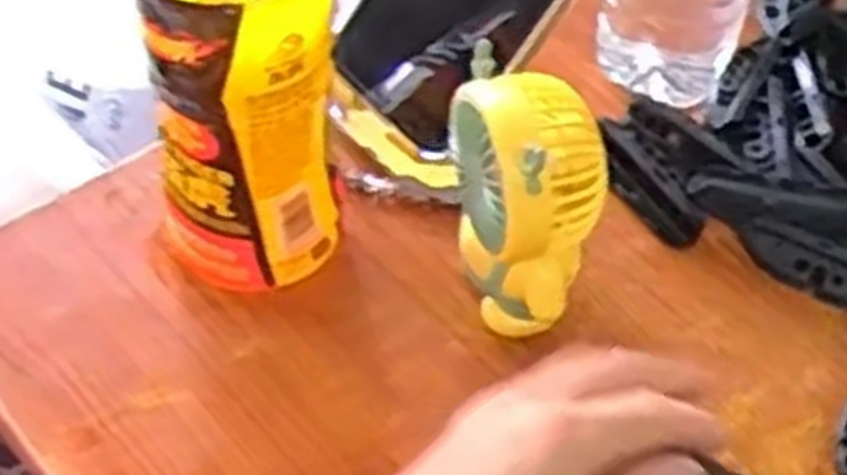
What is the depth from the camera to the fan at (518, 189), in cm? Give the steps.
Opposite edges: (518, 72), (543, 333)
Actual size across the line of sight ≈ 9.9 cm
Size in pixels = √((543 − 518)² + (333 − 72)²) = 262 px
Focal length ≈ 1250 px
Distance = focal length × actual size ÷ size in pixels = 1250 × 9.9 ÷ 262 = 47.2 cm
